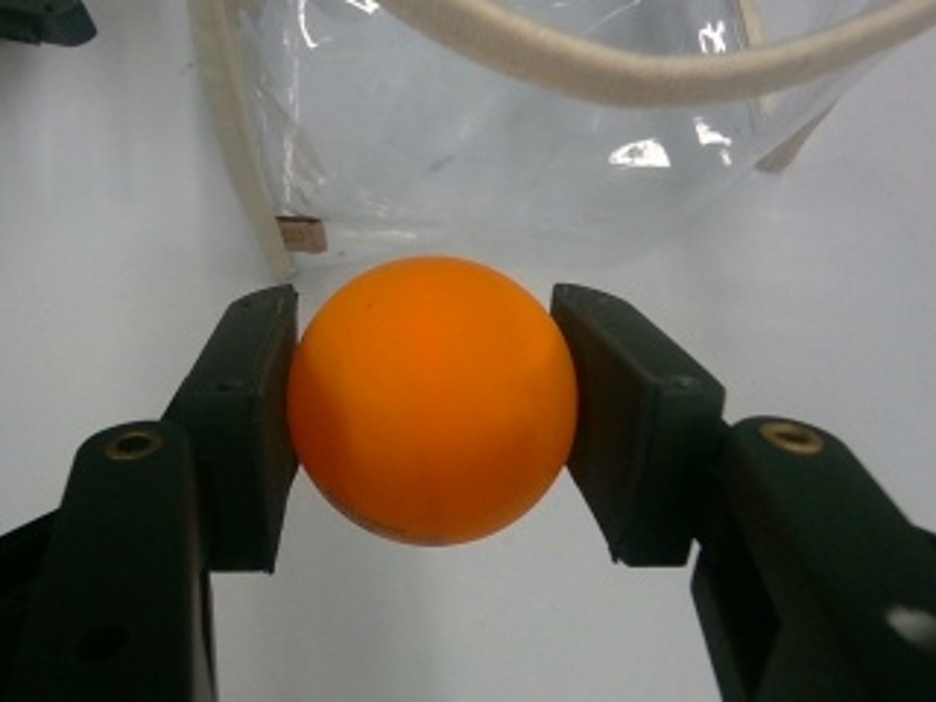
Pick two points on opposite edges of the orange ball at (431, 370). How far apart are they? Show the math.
Physical span ≈ 4.1 cm
Endpoints: (431, 258), (431, 542)
Span in pixels = 542 - 258 = 284 px
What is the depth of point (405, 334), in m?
0.09
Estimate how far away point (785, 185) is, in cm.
27.9
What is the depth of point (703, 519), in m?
0.08
